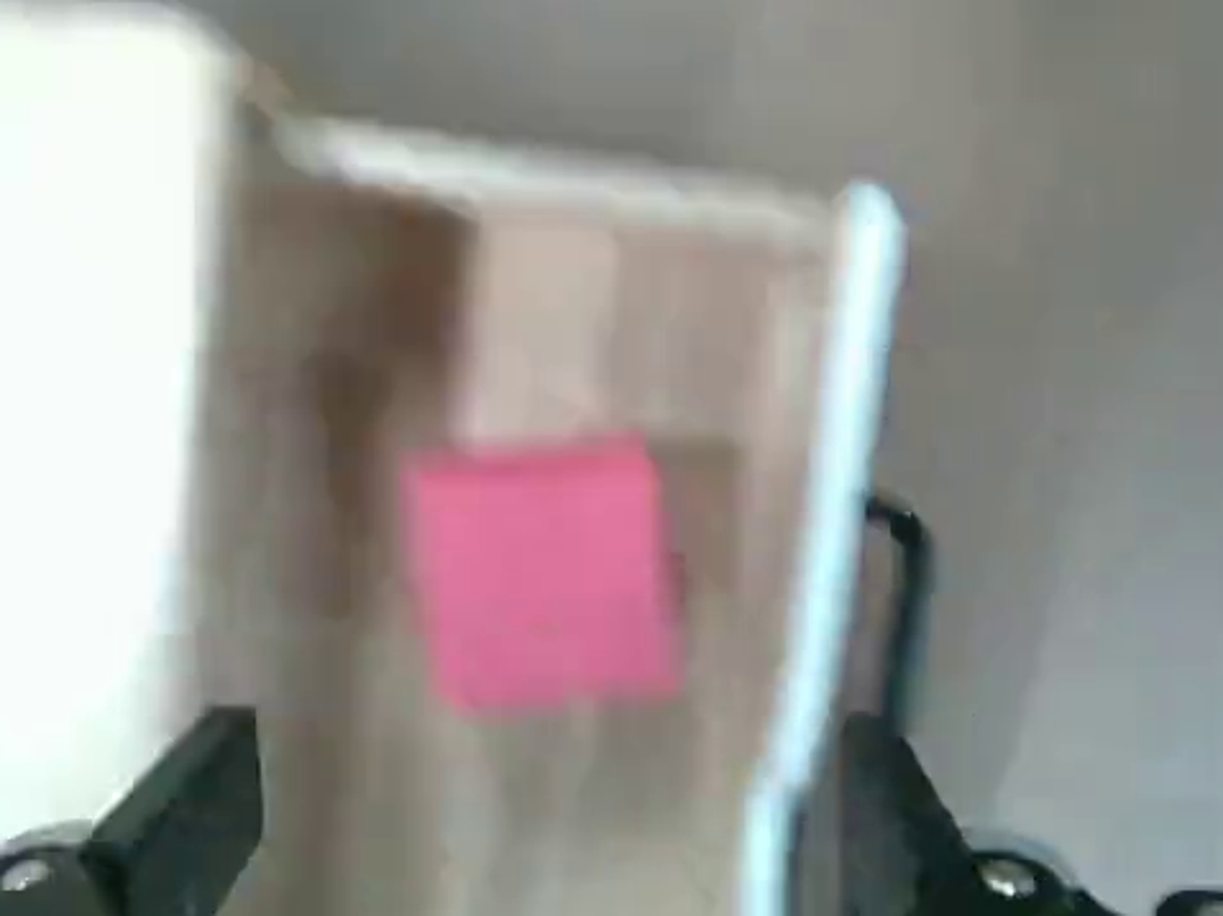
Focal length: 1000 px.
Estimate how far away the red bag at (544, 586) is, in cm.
26.8
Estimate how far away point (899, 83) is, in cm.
38.2
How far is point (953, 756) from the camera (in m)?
0.381
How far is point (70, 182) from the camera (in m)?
0.218
